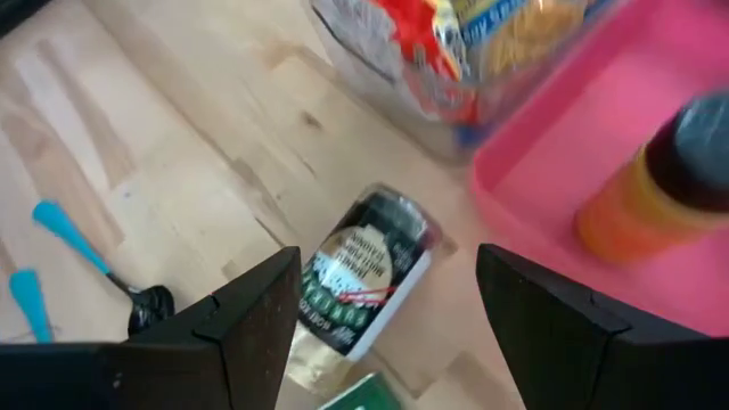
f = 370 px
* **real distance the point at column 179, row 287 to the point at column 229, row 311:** 0.24m.
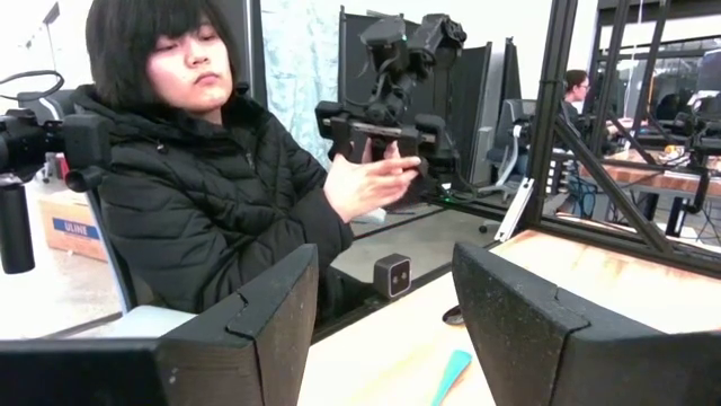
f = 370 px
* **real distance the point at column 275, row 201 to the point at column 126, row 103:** 0.25m.
